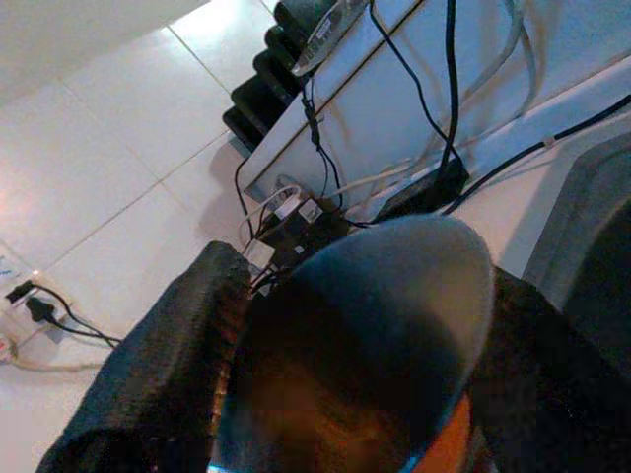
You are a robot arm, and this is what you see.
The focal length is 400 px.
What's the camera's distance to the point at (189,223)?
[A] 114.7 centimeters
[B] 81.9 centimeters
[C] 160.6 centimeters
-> B
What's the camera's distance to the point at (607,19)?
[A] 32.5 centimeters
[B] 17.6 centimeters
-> A
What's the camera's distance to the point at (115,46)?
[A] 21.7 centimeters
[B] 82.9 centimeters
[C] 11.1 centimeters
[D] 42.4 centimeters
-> B
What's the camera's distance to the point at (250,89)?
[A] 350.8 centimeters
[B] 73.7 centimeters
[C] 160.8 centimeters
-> B
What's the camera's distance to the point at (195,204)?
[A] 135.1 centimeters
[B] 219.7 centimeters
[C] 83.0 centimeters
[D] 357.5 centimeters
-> C
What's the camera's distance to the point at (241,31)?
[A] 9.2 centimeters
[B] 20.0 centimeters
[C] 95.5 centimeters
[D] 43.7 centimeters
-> C
